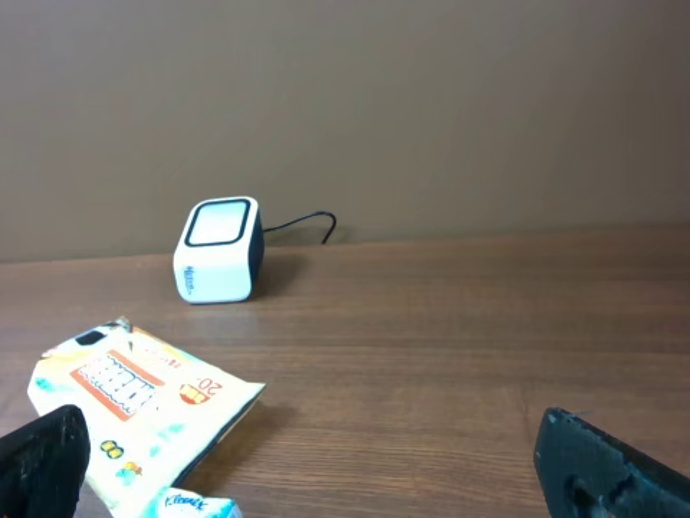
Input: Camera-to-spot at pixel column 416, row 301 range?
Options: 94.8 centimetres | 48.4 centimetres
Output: 48.4 centimetres
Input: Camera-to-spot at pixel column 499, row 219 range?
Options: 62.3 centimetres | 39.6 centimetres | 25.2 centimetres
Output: 62.3 centimetres
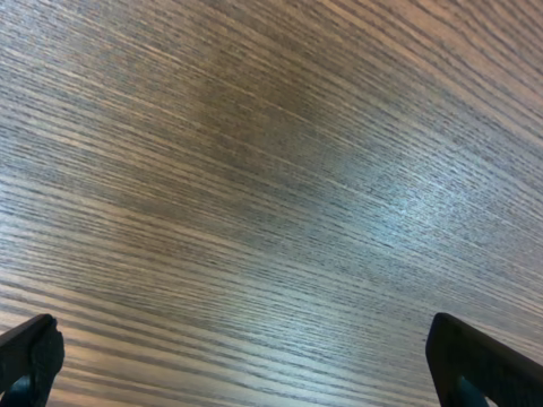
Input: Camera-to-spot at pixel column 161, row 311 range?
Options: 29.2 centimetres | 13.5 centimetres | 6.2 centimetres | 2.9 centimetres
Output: 13.5 centimetres
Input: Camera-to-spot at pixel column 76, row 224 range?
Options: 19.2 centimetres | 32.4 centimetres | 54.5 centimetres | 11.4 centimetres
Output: 11.4 centimetres
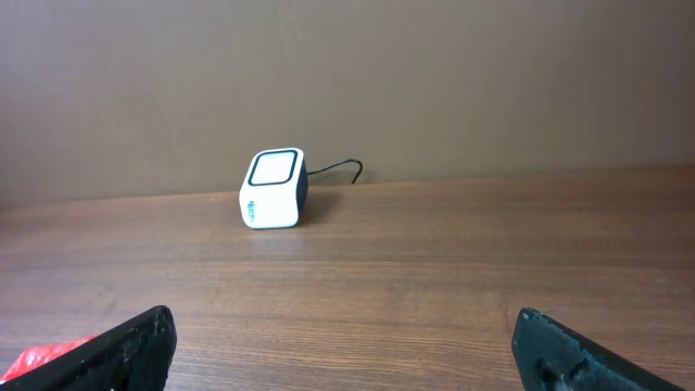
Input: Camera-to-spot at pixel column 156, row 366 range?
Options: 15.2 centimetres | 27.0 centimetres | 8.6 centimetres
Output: 8.6 centimetres
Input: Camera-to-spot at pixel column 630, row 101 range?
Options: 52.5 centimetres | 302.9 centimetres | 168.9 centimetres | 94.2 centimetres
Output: 52.5 centimetres
